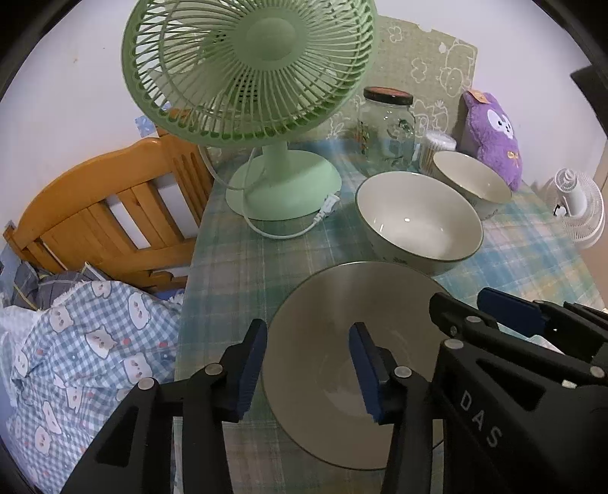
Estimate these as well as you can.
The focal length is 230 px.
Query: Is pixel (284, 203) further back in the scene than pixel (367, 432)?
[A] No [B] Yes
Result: B
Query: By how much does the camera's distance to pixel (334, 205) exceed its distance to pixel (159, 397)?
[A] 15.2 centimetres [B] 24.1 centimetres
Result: B
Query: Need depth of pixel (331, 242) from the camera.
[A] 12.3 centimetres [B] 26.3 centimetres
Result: B
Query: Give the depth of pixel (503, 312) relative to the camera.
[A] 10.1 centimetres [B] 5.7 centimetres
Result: A
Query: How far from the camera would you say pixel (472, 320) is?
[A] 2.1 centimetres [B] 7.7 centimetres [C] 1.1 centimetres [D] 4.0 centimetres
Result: B
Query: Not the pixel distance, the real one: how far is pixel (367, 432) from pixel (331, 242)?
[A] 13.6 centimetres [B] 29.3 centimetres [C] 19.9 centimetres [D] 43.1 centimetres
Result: C
